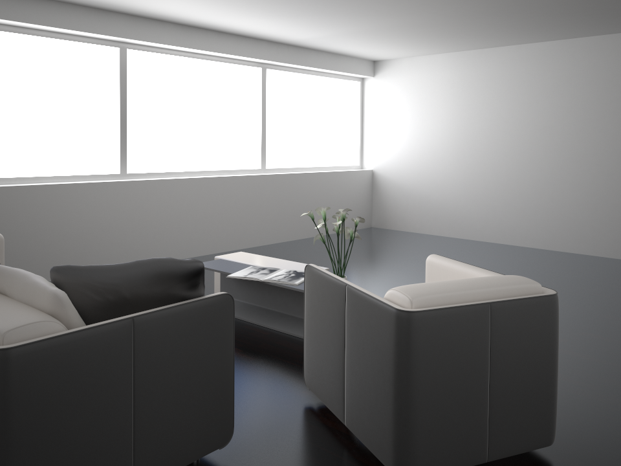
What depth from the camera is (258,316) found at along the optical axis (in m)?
4.15

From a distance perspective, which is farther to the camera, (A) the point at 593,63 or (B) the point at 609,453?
(A) the point at 593,63

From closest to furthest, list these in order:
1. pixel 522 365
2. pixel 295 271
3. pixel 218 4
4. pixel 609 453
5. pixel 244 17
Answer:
pixel 522 365, pixel 609 453, pixel 295 271, pixel 218 4, pixel 244 17

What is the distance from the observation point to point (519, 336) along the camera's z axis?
2.26 m

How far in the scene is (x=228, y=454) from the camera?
2.41m

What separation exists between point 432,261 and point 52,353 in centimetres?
195

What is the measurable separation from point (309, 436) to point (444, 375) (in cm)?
73

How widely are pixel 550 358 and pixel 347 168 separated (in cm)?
627

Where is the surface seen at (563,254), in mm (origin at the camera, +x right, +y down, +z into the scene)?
(2916, 240, 6680)

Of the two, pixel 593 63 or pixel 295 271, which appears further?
pixel 593 63

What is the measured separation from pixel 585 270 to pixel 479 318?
4.25 m

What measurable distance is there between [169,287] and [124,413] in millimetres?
439

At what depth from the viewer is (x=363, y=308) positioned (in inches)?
90.8

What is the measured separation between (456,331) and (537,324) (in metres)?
0.39

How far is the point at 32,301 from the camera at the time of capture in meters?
1.95

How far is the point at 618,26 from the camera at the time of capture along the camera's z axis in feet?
18.9

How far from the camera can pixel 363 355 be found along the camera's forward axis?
2.33 meters

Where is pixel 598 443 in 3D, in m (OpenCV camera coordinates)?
(1.21, 0.87, 2.53)

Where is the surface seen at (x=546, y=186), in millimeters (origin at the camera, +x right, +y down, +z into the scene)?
(2844, -568, 6870)

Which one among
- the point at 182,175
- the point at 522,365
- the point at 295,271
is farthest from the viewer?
the point at 182,175

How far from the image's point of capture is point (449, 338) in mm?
2127

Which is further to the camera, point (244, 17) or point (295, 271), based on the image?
point (244, 17)

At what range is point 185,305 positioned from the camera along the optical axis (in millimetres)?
2131
